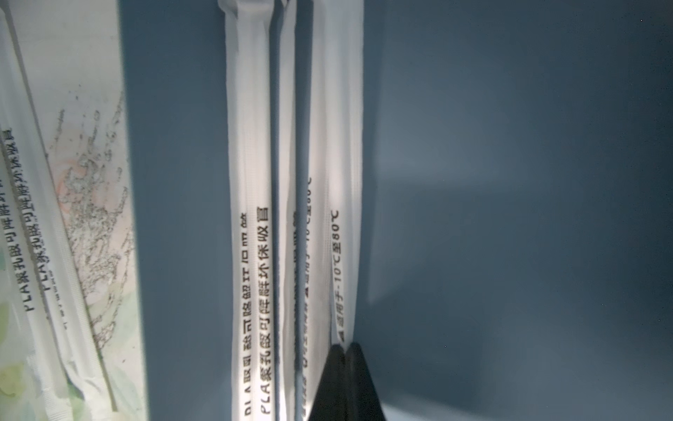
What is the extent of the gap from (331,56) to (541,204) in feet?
0.293

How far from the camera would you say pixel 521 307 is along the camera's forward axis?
8.7 cm

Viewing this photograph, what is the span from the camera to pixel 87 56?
127 millimetres

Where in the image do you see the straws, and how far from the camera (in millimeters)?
[251,182], 101 millimeters

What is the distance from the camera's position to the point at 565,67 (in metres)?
0.076

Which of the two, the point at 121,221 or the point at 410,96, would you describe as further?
the point at 121,221

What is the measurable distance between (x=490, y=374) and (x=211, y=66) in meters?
0.156

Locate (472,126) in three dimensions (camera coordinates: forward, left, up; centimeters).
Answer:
(8.3, -4.8, 2.9)

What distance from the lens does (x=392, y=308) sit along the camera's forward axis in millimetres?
98

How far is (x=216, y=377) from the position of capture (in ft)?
0.346

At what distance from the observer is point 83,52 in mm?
127

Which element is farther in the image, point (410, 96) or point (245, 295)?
point (245, 295)

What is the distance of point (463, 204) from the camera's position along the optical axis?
0.285ft

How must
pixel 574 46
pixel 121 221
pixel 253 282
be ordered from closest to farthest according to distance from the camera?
pixel 574 46
pixel 253 282
pixel 121 221

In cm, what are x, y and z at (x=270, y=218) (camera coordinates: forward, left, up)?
(10.4, 2.9, -0.1)

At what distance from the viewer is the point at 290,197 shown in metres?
0.101

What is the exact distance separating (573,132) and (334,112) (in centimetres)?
8.0

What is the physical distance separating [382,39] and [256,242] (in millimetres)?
91
